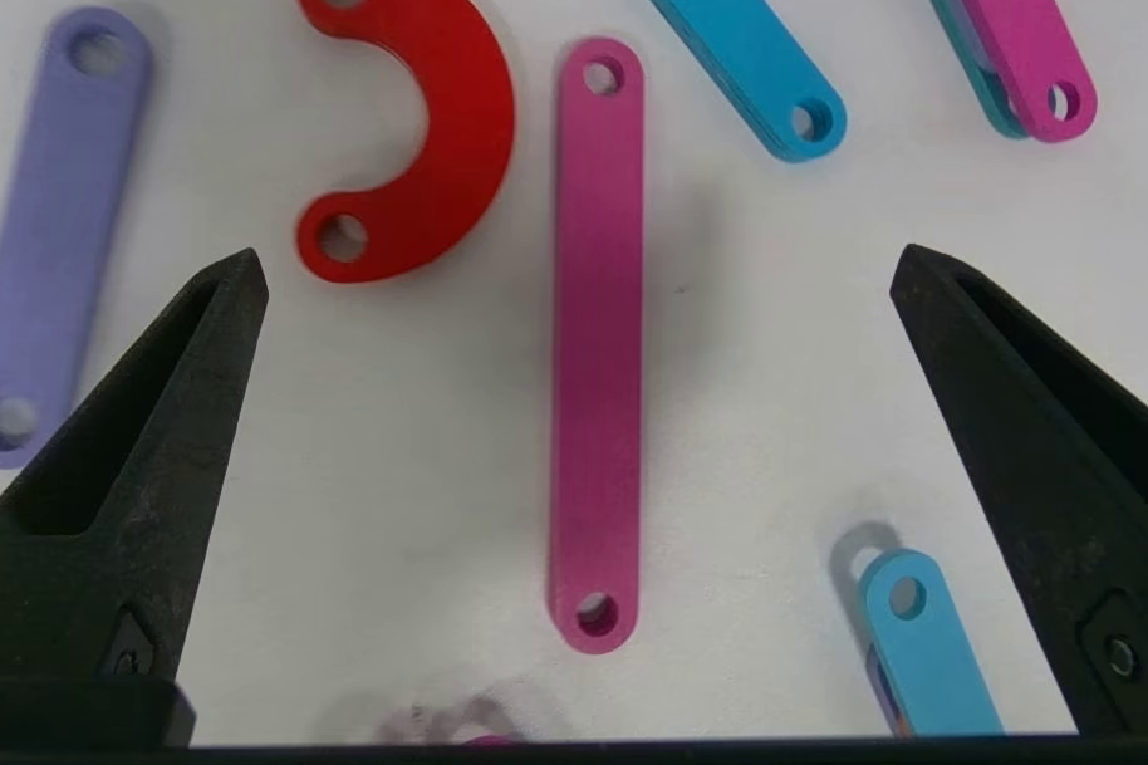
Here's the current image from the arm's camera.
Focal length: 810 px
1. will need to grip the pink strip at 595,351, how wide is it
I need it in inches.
0.8 in
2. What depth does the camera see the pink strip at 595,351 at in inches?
6.7 in
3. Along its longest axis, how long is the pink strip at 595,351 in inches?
5.1 in
